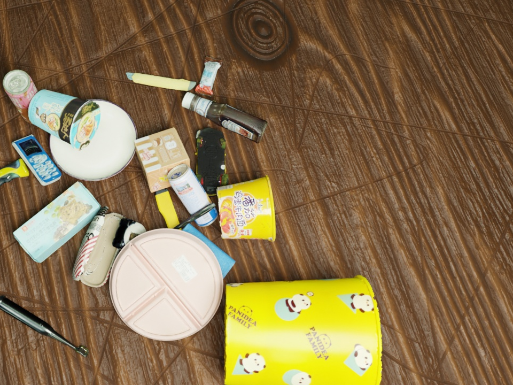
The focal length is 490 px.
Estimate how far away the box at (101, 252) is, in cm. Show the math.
Edges: (112, 212), (86, 285)
Physical size ≈ 16.1 cm
Size in the image = √((112 - 86)² + (285 - 212)²) = 77 px
Depth = focal length × physical size / size in the image = 490 × 16.1 / 77 = 102.5 cm
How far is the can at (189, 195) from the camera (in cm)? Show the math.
Edges: (175, 166), (211, 224)
Physical size ≈ 14.1 cm
Size in the image = √((211 - 175)² + (224 - 166)²) = 68 px
Depth = focal length × physical size / size in the image = 490 × 14.1 / 68 = 101.6 cm
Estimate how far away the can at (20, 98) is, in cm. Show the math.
Edges: (2, 80), (29, 121)
Physical size ≈ 10.5 cm
Size in the image = √((29 - 2)² + (121 - 80)²) = 49 px
Depth = focal length × physical size / size in the image = 490 × 10.5 / 49 = 105.0 cm
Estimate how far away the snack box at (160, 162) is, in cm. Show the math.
Edges: (148, 135), (168, 187)
Physical size ≈ 12.0 cm
Size in the image = √((168 - 148)² + (187 - 135)²) = 56 px
Depth = focal length × physical size / size in the image = 490 × 12.0 / 56 = 105.0 cm
